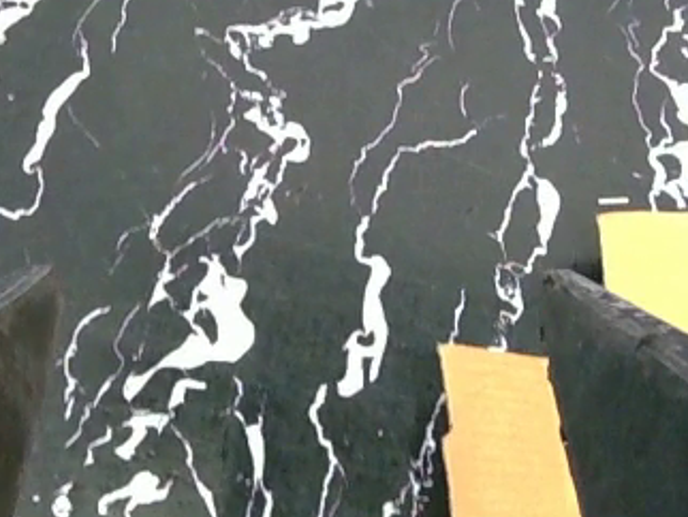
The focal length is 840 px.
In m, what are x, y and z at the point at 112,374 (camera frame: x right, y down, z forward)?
(-0.080, 0.040, 0.290)

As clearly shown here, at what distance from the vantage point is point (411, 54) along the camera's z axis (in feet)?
1.134

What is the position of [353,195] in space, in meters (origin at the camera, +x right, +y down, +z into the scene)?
(0.003, -0.025, 0.320)

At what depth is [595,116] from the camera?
338mm

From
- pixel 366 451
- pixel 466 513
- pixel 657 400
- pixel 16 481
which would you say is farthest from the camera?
pixel 366 451

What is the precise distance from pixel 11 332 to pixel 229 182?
198mm

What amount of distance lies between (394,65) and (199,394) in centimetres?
15.5

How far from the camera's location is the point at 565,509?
10.97 inches

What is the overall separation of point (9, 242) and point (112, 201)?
40 mm

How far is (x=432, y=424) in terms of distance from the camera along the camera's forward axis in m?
0.289

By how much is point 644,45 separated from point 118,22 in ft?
0.737

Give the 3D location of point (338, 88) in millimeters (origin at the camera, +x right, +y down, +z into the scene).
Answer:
(-2, -70, 338)

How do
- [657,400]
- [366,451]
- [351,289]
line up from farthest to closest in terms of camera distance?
[351,289], [366,451], [657,400]

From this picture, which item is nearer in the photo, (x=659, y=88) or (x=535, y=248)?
(x=535, y=248)

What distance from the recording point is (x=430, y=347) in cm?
29.9

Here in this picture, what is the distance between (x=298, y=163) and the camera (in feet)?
1.062

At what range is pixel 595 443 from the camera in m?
0.127

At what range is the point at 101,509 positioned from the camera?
273mm

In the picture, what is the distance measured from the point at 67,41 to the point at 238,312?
0.143 metres

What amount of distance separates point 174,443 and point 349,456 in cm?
5.8

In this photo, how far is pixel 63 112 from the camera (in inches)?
12.92

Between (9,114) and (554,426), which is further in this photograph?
(9,114)

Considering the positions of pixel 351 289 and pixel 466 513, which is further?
pixel 351 289
